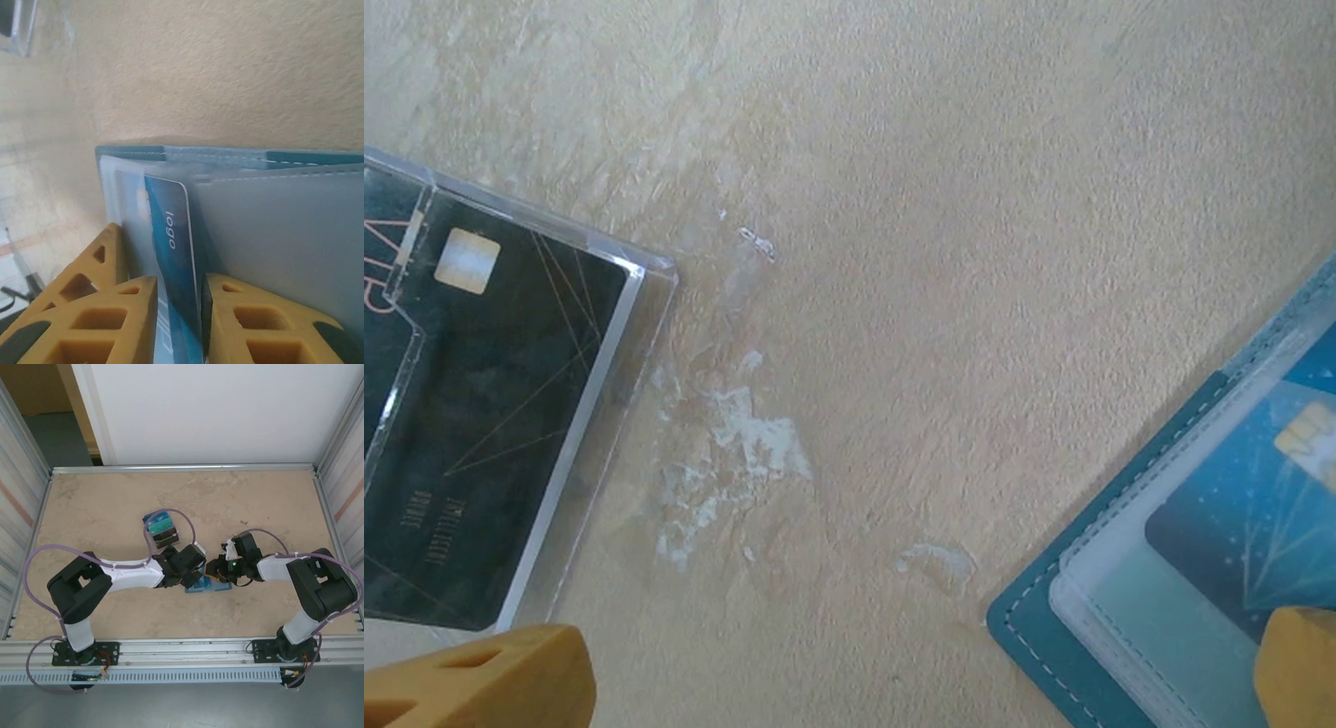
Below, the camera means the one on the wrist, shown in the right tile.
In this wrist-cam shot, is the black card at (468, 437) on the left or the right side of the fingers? left
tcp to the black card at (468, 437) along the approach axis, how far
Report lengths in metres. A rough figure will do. 0.05
